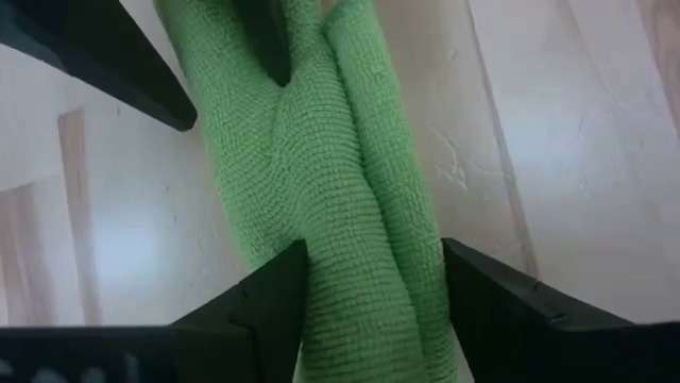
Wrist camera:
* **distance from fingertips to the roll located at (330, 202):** 1.0 in
